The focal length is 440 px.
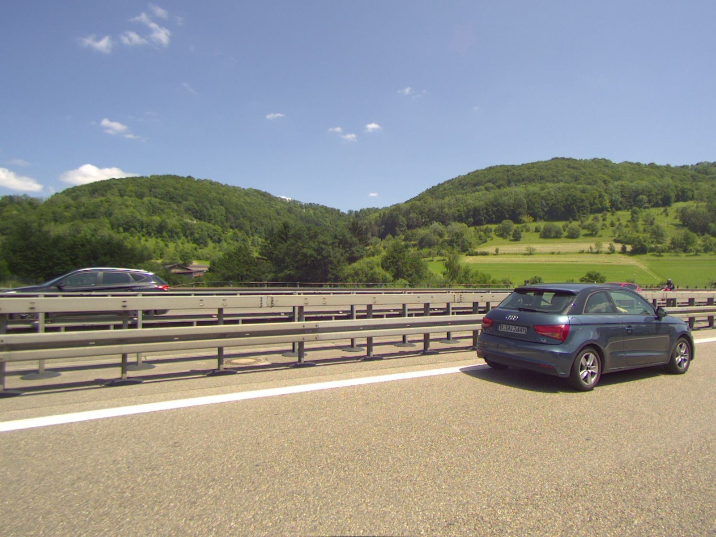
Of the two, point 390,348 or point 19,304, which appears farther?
point 390,348

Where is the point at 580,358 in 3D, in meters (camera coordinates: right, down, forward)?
(2.96, 1.15, 5.84)

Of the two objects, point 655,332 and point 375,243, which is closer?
point 655,332

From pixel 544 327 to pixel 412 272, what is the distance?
66942mm

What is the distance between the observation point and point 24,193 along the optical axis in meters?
14.6

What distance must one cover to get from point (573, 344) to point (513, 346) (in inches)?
37.4

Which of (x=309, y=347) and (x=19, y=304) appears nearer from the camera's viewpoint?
(x=19, y=304)

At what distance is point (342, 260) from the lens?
79459mm

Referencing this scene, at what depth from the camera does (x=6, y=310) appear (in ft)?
17.6

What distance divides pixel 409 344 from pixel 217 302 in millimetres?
4412

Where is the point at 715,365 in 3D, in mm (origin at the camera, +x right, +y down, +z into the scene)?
(6138, 1601, 7505)

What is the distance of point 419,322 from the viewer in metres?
8.30

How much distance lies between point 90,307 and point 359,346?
5073 mm

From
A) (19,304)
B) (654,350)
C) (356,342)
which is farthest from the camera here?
(356,342)

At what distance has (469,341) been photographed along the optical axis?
20.7 ft

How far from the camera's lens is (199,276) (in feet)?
46.3

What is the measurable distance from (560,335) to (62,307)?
249 inches

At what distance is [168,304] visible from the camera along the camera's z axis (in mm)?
6265

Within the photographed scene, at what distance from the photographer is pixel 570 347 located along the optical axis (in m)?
5.71

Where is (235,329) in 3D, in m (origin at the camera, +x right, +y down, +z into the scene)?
(-1.83, 0.87, 6.57)

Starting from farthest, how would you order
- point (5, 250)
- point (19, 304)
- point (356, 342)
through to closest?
point (5, 250) > point (356, 342) > point (19, 304)

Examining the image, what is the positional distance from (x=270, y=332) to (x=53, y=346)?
108 inches

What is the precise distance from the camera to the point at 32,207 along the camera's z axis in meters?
14.8
